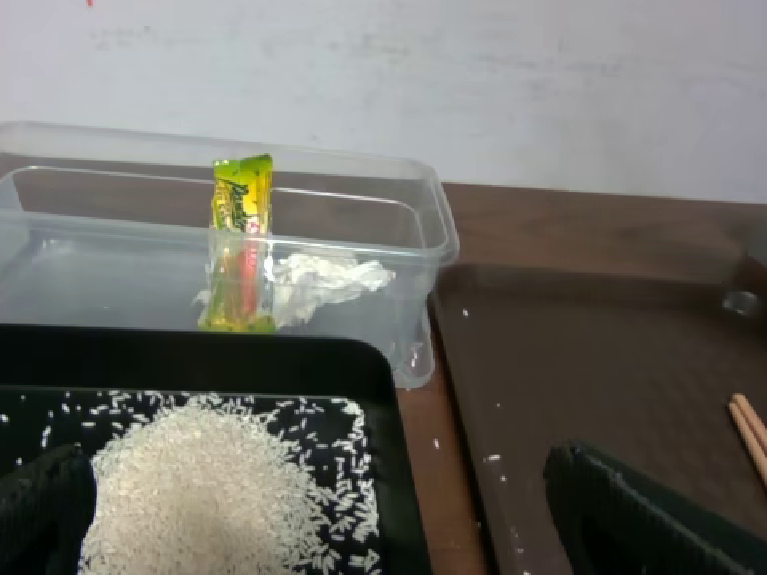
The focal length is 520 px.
whats the distance gripper tips -> the shallow black rectangular tray at <45, 361>
Measure in metres. Answer in JSON.
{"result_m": 0.260}

